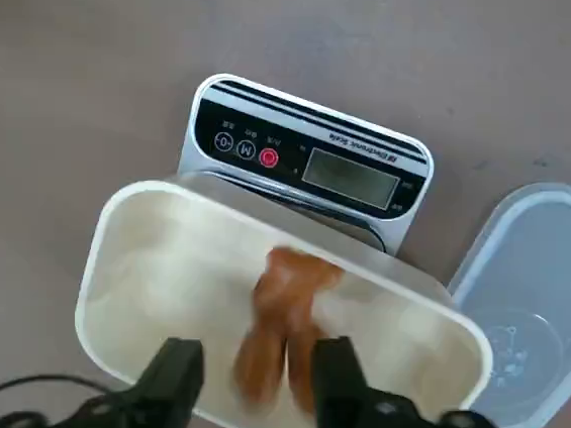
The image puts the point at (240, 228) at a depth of 24.3 centimeters.
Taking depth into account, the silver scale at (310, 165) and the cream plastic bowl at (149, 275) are 12.3 centimeters apart.
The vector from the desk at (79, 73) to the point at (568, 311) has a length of 36.1 centimeters.
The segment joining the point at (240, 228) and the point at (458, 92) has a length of 15.2 centimeters.
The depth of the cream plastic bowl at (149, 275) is 24.7 centimeters.
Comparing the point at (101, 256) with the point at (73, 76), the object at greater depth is the point at (73, 76).
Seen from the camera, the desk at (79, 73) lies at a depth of 25.3 centimeters.
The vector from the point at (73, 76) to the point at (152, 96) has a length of 5.4 centimeters.
